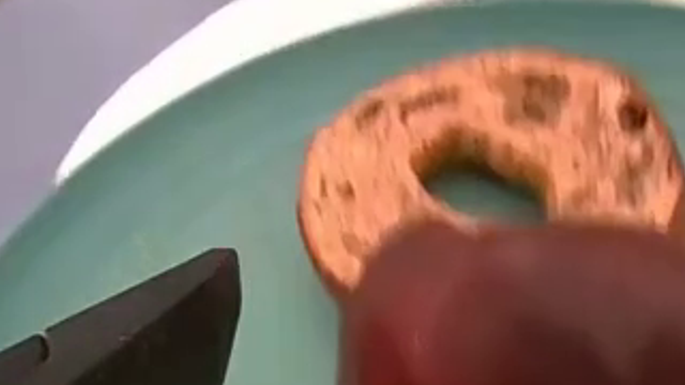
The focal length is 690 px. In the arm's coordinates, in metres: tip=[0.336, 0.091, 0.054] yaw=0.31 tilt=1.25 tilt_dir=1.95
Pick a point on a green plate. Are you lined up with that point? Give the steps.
Green plate: at (257, 377)
Spot straight below the gripper: (483, 271)
Error right in the picture ≈ -0.060 m
Error up in the picture ≈ 0.021 m (measured in the arm's xy plane; from this camera angle, the point appears below the landing spot)
Picture right, in the arm's axes = (cos(yaw), sin(yaw)) = (cos(0.31), sin(0.31)) = (0.952, 0.305)
Picture up, in the arm's axes = (-sin(yaw), cos(yaw)) = (-0.305, 0.952)
Move = error right × picture right + error up × picture up = -0.060 × (0.952, 0.305) + 0.021 × (-0.305, 0.952) = (-0.064, 0.002) m
Target = tip + move = (0.336, 0.091) + (-0.064, 0.002) = (0.272, 0.093) m
Distance to move = √((-0.064)² + 0.002²) = 0.064 m
Lined up (within 0.02 m)? 0.064 ≥ 0.02, so no
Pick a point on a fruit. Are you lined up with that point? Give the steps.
Fruit: at (540, 377)
Spot straight below the gripper: (483, 271)
Error right in the picture ≈ 0.006 m
Error up in the picture ≈ -0.025 m
Picture right, in the arm's axes = (cos(yaw), sin(yaw)) = (cos(0.31), sin(0.31)) = (0.952, 0.305)
Picture up, in the arm's axes = (-sin(yaw), cos(yaw)) = (-0.305, 0.952)
Move = error right × picture right + error up × picture up = 0.006 × (0.952, 0.305) + (-0.025) × (-0.305, 0.952) = (0.013, -0.022) m
Target = tip + move = (0.336, 0.091) + (0.013, -0.022) = (0.349, 0.069) m
Distance to move = √(0.013² + (-0.022)²) = 0.026 m
Lined up (within 0.02 m)? 0.026 ≥ 0.02, so no
